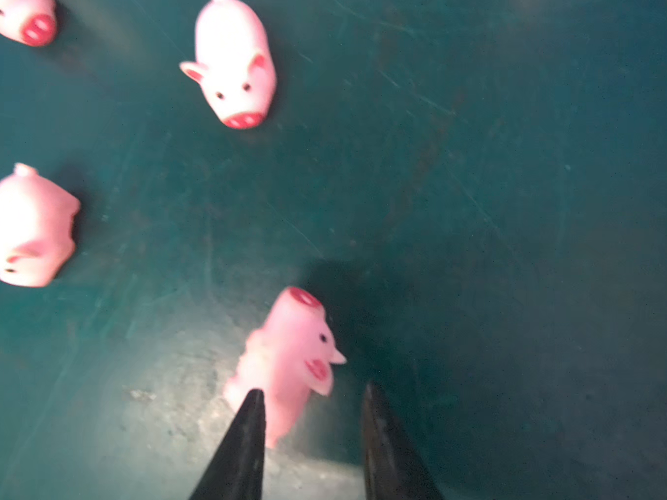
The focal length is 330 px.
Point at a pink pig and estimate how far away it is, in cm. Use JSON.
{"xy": [291, 353], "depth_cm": 10.3}
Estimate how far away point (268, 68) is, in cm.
13.5
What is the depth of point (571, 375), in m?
0.116
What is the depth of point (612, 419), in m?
0.113
